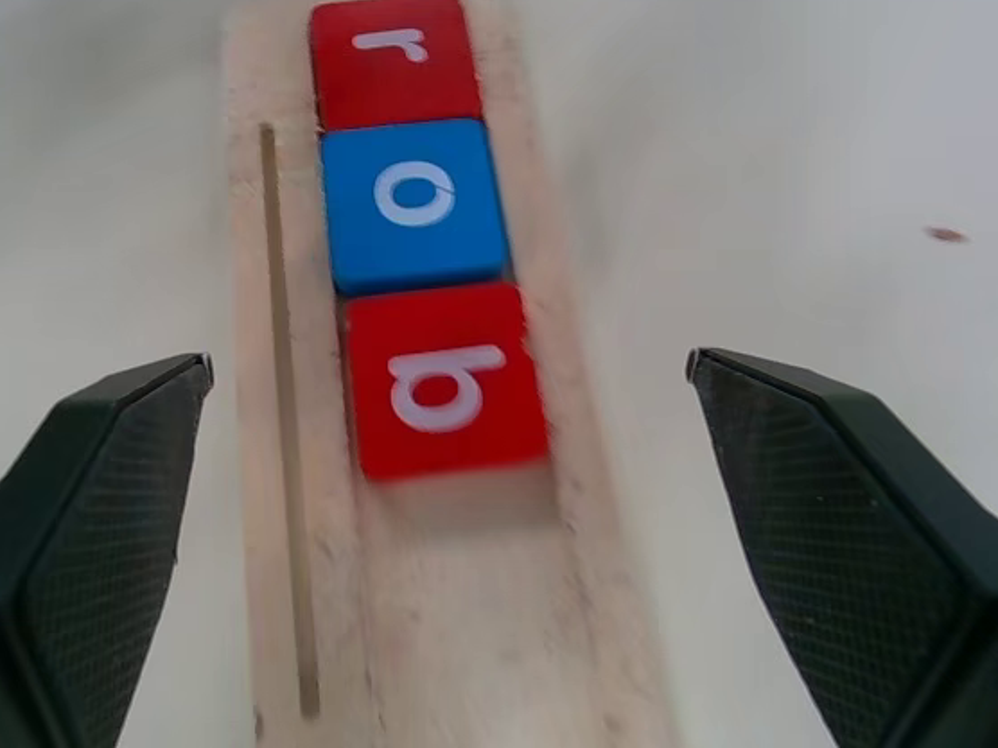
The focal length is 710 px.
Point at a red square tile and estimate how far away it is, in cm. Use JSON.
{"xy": [442, 379], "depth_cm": 11.6}
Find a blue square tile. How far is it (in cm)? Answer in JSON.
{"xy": [411, 187], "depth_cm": 12.9}
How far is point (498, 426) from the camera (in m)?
0.114
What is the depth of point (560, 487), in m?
0.119
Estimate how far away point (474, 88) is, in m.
0.139
